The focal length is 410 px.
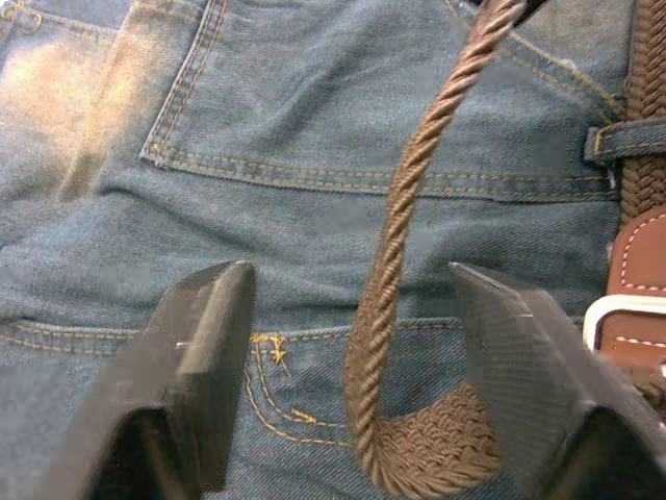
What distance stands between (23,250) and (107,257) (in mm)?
40

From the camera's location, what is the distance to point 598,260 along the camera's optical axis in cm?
14.5

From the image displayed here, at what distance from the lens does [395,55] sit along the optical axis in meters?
0.216

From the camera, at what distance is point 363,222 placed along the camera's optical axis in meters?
0.179

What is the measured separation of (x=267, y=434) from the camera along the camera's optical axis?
0.485 feet

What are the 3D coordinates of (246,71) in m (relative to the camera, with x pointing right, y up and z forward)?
(-0.047, 0.096, 0.225)

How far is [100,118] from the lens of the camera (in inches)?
8.20

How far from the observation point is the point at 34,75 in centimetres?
26.8

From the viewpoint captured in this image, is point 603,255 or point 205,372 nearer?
point 205,372

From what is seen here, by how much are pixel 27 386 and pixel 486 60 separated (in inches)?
7.92

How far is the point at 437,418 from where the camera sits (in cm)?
11.5

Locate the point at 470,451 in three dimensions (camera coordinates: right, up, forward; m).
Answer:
(0.033, -0.048, 0.097)

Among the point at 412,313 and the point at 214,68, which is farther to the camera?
the point at 214,68

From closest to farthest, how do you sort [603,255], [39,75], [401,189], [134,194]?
1. [401,189]
2. [603,255]
3. [134,194]
4. [39,75]

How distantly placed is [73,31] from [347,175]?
23.3 centimetres

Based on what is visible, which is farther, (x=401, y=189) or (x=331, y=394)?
(x=331, y=394)

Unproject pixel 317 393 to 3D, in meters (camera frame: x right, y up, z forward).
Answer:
(-0.005, -0.053, 0.150)

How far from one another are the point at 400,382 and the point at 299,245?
7.2cm

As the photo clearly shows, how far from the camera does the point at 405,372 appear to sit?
14.1 cm

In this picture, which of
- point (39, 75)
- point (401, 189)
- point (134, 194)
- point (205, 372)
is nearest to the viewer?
point (205, 372)

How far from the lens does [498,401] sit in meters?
0.079

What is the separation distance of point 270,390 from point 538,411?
108 mm

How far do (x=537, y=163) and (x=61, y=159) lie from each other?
235 millimetres
